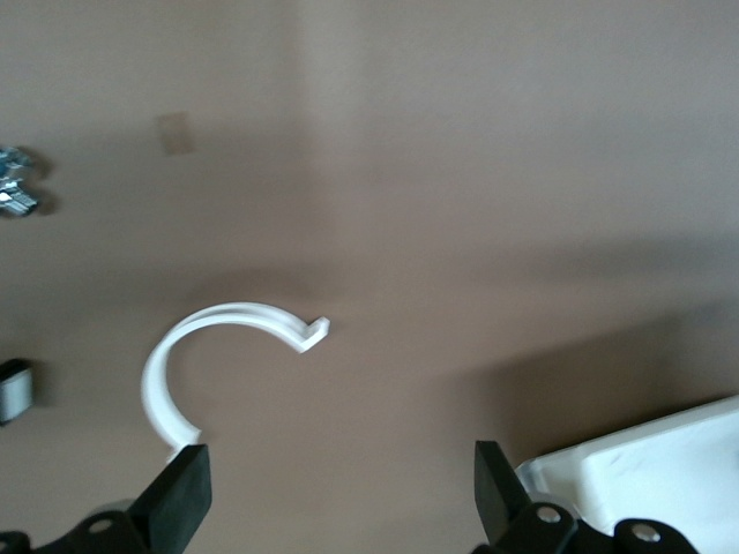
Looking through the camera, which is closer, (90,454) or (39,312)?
(39,312)

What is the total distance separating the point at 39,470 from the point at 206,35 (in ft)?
1.402

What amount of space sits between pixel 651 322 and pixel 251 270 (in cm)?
38.4

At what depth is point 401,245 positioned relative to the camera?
382 mm

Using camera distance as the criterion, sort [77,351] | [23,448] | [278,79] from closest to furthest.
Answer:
[278,79] → [77,351] → [23,448]

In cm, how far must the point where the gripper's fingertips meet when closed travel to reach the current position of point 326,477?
33.7

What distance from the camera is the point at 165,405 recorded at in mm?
411

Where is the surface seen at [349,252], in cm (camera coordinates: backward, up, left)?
(-38.0, 2.5, 2.0)

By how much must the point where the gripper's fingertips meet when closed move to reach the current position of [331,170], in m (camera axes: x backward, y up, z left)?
(-0.190, 0.151, 0.022)

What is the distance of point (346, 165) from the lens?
354mm

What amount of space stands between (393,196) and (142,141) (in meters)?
0.196

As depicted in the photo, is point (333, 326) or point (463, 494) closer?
point (333, 326)

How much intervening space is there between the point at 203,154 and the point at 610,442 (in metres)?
0.481

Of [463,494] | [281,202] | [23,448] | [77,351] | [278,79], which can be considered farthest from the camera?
[463,494]

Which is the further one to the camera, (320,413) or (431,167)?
(320,413)

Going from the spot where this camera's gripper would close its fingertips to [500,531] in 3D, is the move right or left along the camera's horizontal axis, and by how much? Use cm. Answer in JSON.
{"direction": "right", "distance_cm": 4.4}

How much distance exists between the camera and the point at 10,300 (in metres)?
0.368

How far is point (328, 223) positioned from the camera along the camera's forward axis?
1.212ft

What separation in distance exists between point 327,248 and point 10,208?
0.777 feet

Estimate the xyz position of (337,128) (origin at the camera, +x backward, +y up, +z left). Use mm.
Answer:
(-343, 118, 27)

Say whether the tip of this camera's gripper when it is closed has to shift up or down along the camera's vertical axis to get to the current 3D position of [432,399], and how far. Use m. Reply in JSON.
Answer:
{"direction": "down", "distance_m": 0.055}

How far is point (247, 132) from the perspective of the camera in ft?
1.109

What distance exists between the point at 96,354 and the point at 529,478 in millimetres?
443

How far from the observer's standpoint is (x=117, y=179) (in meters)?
0.341

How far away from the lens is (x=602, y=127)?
36.2cm

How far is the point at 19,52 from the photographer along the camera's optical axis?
30.6 cm

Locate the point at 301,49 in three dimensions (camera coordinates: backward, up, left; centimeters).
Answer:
(-32.1, 16.8, 5.1)
